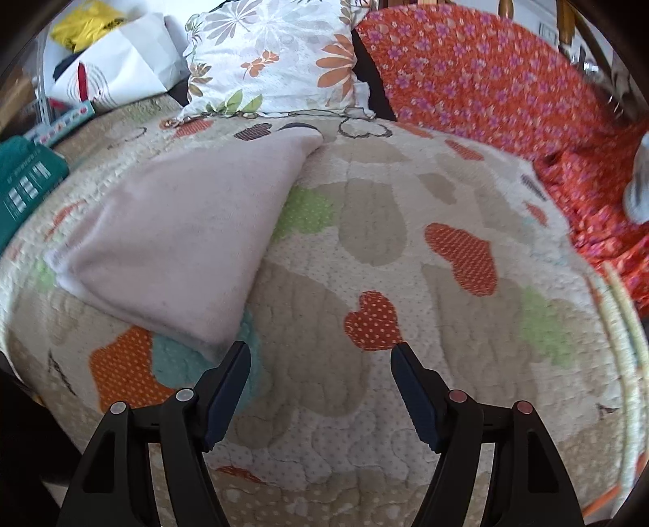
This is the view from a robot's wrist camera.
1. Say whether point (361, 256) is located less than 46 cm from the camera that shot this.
Yes
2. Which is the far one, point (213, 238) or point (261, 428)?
Point (213, 238)
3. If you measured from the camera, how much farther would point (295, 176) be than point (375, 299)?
4.2 cm
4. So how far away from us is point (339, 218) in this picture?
22.4 cm
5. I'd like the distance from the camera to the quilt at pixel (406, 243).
21.3 cm
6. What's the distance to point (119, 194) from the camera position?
17.9 cm
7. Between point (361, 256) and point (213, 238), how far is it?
11.2 cm
